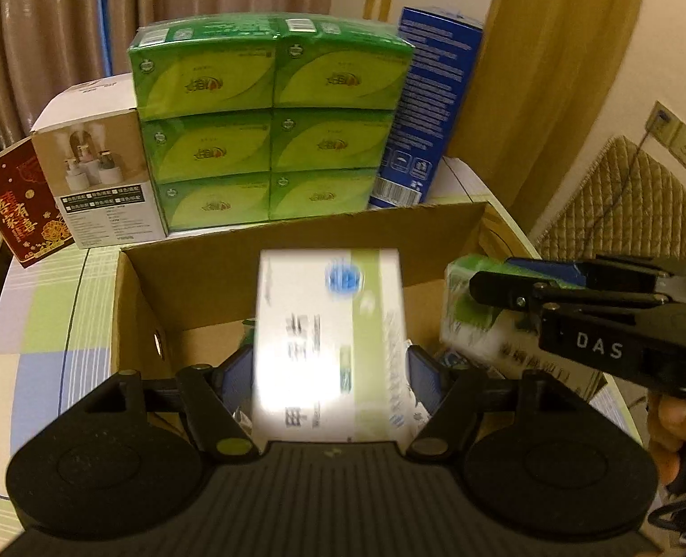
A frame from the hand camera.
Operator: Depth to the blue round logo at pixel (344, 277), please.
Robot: The camera depth at the blue round logo at pixel (344, 277) is 0.149 meters.
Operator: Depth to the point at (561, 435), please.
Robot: The camera depth at the point at (561, 435) is 0.055 meters.
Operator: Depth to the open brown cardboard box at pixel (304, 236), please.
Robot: The camera depth at the open brown cardboard box at pixel (304, 236) is 0.260 meters.
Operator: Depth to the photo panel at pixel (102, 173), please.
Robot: The camera depth at the photo panel at pixel (102, 173) is 0.270 meters.
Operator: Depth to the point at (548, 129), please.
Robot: The camera depth at the point at (548, 129) is 0.613 meters.
